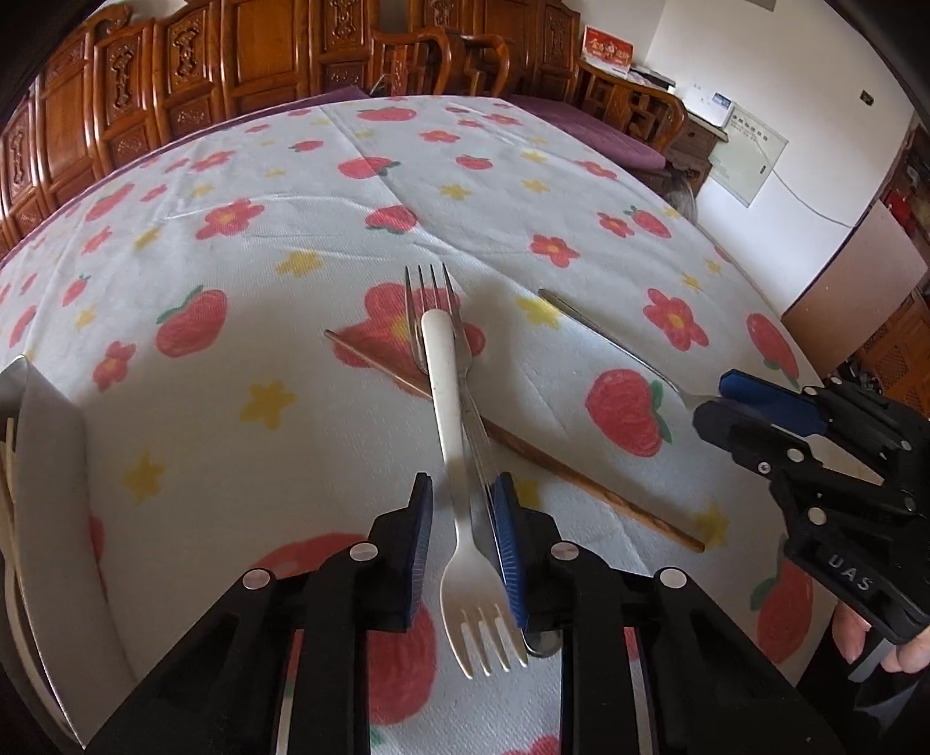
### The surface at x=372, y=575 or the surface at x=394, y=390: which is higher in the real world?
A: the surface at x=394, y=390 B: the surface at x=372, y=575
B

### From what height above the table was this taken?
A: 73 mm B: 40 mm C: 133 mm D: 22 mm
C

